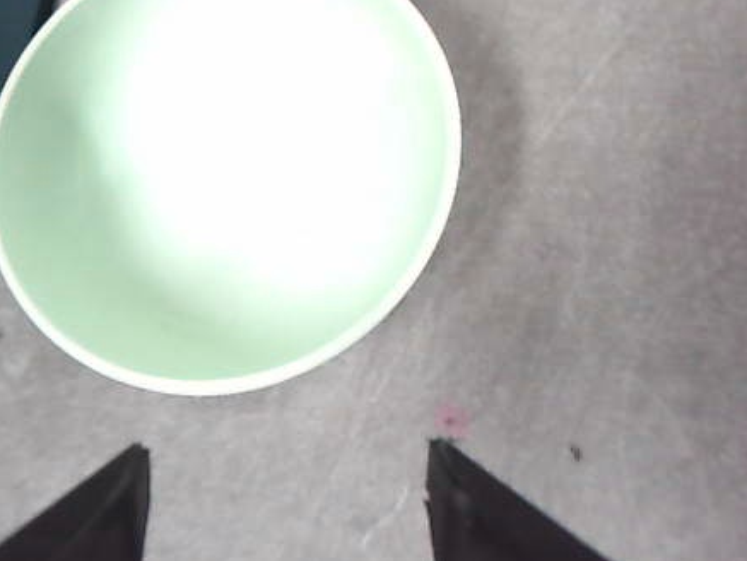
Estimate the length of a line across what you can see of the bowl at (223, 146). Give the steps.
True size ≈ 13.5 cm
Opposite edges: (16, 299), (426, 26)
Size in pixels = sqrt((426 - 16)^2 + (299 - 26)^2) = 493 px
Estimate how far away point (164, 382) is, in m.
0.202
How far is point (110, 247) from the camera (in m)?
0.266
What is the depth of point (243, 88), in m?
0.280
